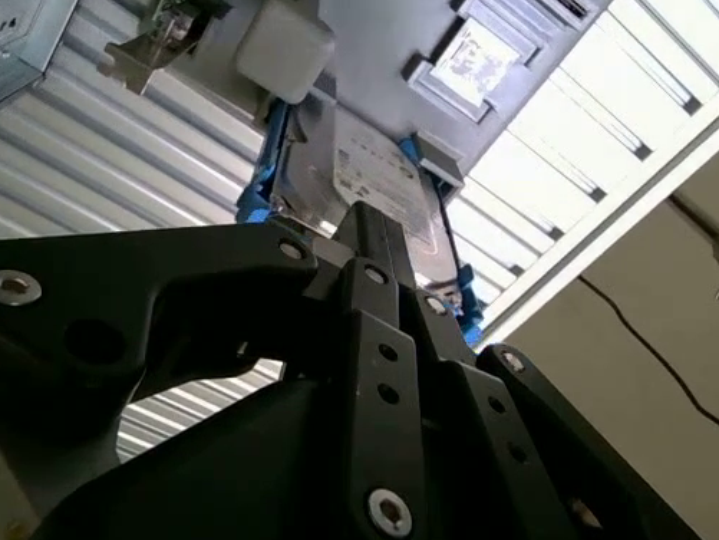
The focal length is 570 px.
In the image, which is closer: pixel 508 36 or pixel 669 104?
pixel 508 36

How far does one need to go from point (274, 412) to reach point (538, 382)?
0.193 ft

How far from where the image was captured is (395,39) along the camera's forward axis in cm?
32.4

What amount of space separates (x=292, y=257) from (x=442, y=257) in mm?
170

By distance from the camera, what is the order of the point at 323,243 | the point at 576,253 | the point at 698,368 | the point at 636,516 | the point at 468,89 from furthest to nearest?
1. the point at 698,368
2. the point at 576,253
3. the point at 468,89
4. the point at 323,243
5. the point at 636,516

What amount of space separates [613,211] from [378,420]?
38.4cm

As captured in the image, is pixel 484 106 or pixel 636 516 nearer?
pixel 636 516

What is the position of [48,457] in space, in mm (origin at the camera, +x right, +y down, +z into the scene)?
(-36, 22, 65)

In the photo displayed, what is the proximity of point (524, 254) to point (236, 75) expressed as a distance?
0.240 m

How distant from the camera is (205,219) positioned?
0.396m

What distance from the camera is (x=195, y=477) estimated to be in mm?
63

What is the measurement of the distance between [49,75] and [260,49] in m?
0.212

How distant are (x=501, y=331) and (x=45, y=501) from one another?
16.85 inches

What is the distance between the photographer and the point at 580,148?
0.376 metres

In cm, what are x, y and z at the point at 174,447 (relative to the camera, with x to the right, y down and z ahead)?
(-2.2, 2.1, 6.6)

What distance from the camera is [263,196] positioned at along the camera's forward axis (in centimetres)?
21.8

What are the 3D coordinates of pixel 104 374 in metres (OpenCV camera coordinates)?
(-0.030, 0.012, 0.066)

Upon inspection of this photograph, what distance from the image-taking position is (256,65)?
0.197m

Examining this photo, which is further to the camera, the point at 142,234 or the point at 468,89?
the point at 468,89

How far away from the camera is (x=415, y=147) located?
0.349 m

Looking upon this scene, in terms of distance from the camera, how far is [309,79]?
0.664 feet

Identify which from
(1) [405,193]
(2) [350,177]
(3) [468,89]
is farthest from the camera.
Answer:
(3) [468,89]

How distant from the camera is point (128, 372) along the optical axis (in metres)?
0.068
